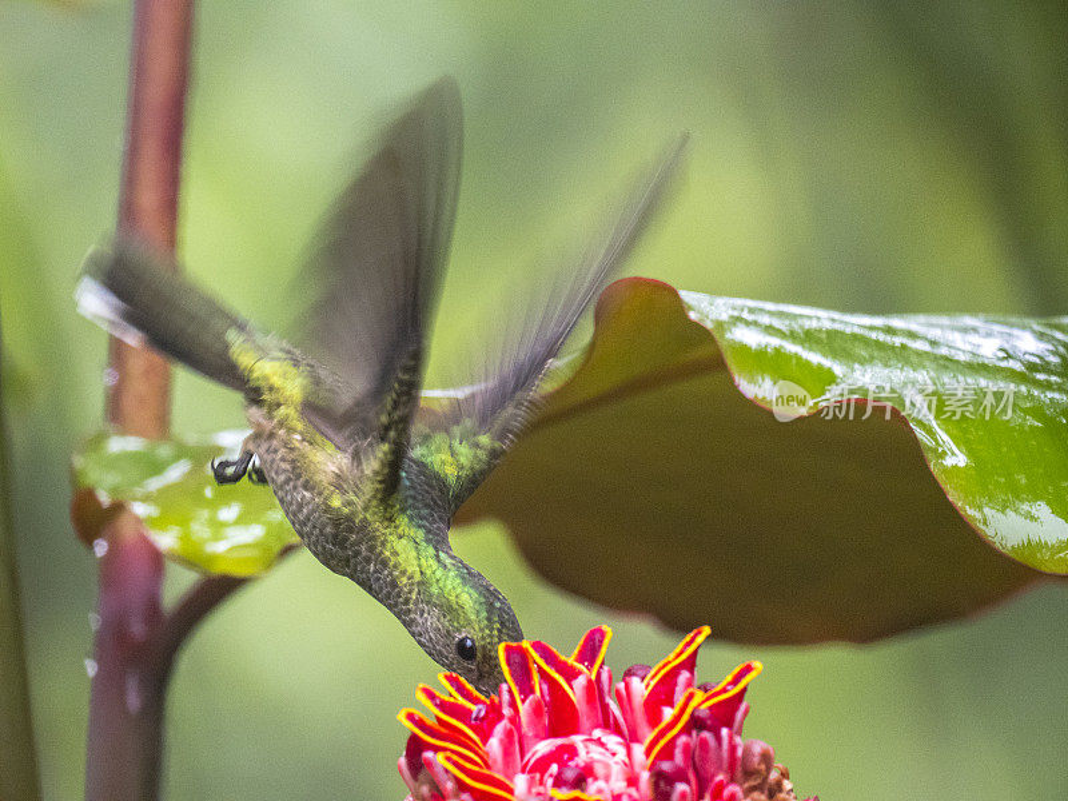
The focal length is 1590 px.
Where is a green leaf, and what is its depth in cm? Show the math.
Position in the image: (183, 501)
Opposite edges: (76, 455), (290, 544)
Apparent size = √((290 - 76)² + (544 - 455)²) = 232 px
Actual size ≈ 4.2 cm
Depth = focal length × actual size / apparent size = 1590 × 4.2 / 232 = 28.8 cm
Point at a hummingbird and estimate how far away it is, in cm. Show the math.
Position in the image: (374, 381)
Opposite edges: (374, 140), (433, 658)
Apparent size = √((433 - 374)² + (658 - 140)²) = 521 px
Actual size ≈ 7.1 cm
Depth = focal length × actual size / apparent size = 1590 × 7.1 / 521 = 21.7 cm
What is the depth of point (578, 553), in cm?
32.0
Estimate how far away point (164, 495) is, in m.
0.288
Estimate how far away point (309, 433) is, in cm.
22.7
